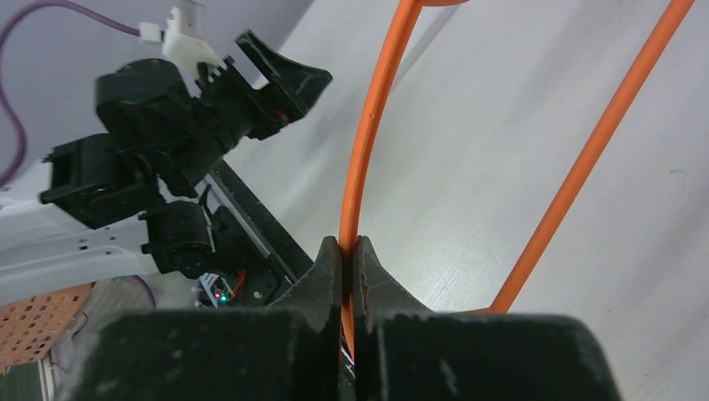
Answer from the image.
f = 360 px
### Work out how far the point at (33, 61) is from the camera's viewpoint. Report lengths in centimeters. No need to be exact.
53 centimeters.

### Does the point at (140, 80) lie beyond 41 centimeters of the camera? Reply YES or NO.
NO.

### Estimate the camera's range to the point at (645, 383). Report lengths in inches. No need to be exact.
About 11 inches from the camera.

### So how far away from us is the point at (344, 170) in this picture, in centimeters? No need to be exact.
That's 51 centimeters.

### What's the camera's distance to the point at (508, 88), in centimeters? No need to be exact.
About 42 centimeters.

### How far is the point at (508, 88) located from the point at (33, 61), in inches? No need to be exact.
26 inches

